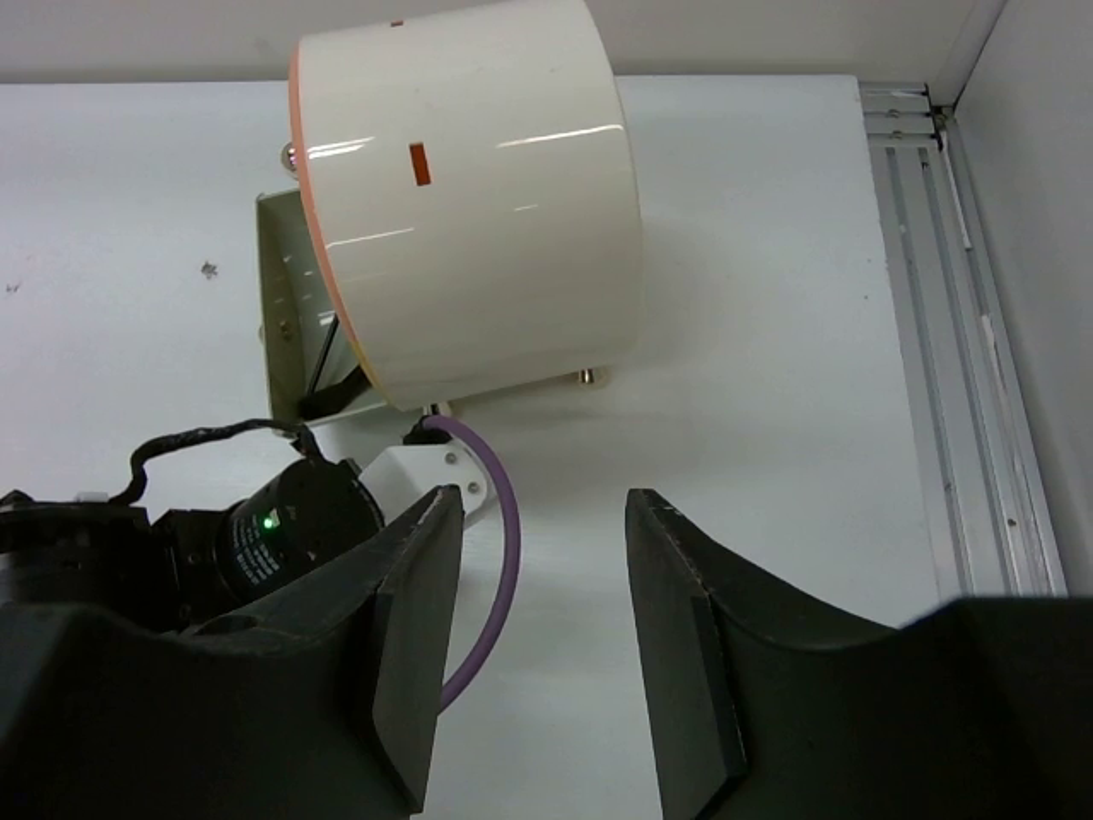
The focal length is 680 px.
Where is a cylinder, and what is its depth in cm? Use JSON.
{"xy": [468, 188], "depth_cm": 34.0}
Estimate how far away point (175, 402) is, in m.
0.573
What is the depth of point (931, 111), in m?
0.674
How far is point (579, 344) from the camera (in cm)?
42.2
